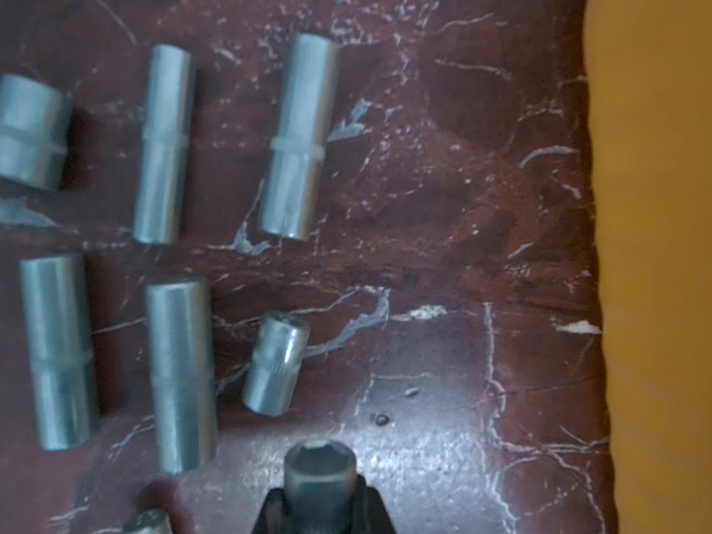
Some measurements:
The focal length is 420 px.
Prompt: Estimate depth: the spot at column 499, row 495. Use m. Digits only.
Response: 0.142

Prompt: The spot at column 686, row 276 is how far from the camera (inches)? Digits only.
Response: 3.6

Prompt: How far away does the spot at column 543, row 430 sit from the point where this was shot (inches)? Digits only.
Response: 5.6

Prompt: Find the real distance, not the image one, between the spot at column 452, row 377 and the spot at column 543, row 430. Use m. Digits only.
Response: 0.035

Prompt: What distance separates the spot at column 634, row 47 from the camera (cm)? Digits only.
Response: 9.9

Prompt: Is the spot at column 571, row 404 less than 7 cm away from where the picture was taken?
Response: No

